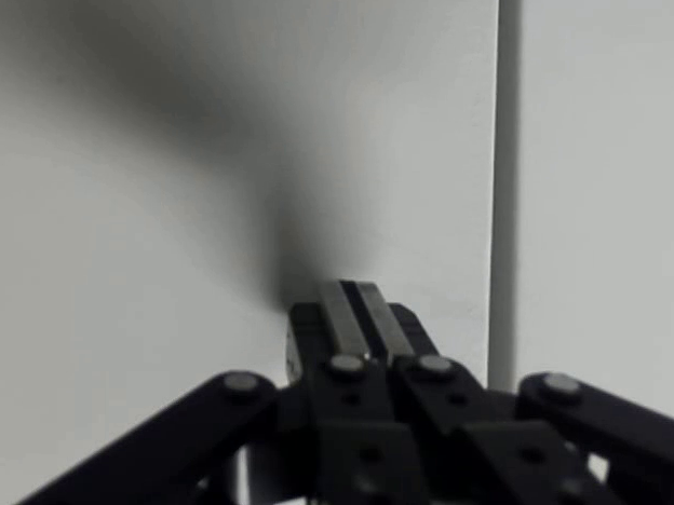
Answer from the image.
What's the range from the camera to pixel (446, 134)? Reply in plain English.
Pixel (446, 134) sits 0.200 m from the camera.
Give me the depth of pixel (522, 504). Reply in plain English.
Along the camera's viewing axis, pixel (522, 504) is 0.093 m out.
camera to pixel (221, 67) distance pls
Reply in plain English.
Pixel (221, 67) lies at roughly 0.185 m from the camera.
